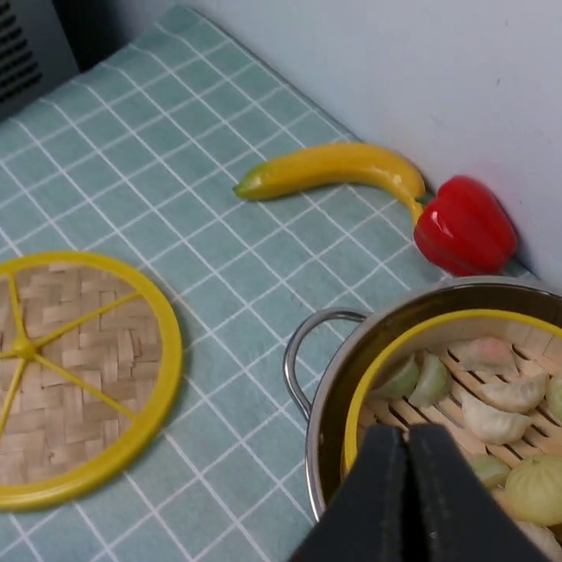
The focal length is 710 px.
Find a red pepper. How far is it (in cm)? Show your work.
Pixel: (464, 232)
Edge pixels: (429, 202), (507, 260)
Size in pixels = sqrt((507 - 429)**2 + (260 - 202)**2) = 97 px
Physical size ~ 8.3 cm
Depth = focal length * physical size / size in pixels = 710 * 8.3 / 97 = 60.8 cm
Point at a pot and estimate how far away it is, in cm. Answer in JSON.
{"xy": [503, 293], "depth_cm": 53.9}
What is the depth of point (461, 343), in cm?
54.4
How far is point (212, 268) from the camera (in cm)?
63.1
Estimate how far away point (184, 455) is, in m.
0.54
